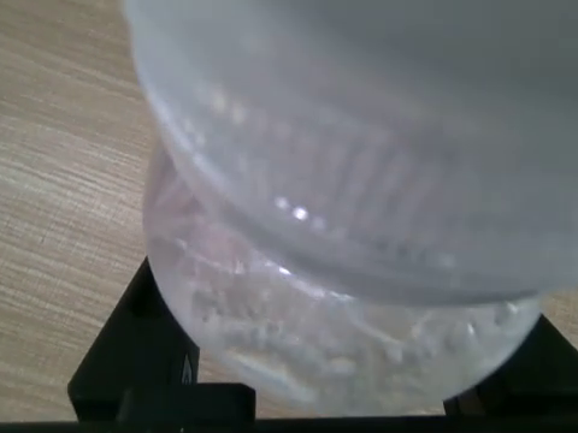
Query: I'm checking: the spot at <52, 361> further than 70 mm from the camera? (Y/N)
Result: Y
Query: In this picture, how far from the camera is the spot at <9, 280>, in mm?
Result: Its depth is about 192 mm.
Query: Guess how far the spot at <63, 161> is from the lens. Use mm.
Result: Looks like 218 mm.
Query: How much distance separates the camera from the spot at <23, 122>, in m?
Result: Depth: 0.226 m.
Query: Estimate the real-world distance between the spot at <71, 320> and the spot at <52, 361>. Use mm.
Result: Roughly 20 mm in a straight line.
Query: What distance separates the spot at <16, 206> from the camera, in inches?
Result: 8.1 in or so.
